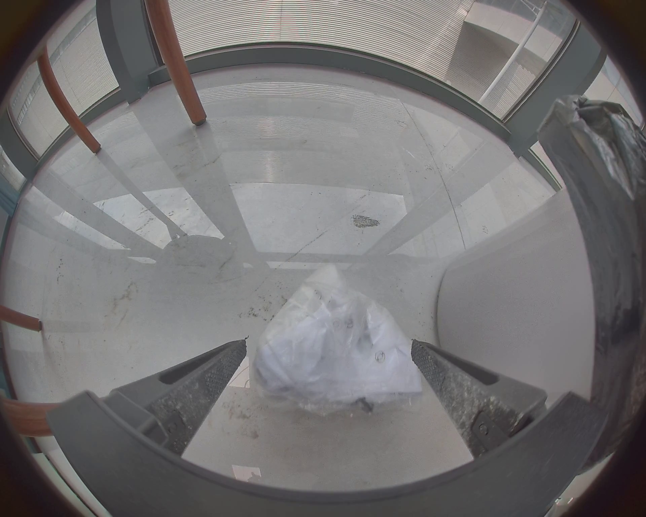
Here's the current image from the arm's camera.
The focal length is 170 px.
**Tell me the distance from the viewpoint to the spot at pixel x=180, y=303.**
14.4 centimeters.

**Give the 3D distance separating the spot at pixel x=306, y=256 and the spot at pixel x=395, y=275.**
10.1 centimeters.

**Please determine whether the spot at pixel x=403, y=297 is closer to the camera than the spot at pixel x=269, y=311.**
No.

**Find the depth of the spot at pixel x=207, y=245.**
16.6 centimeters.

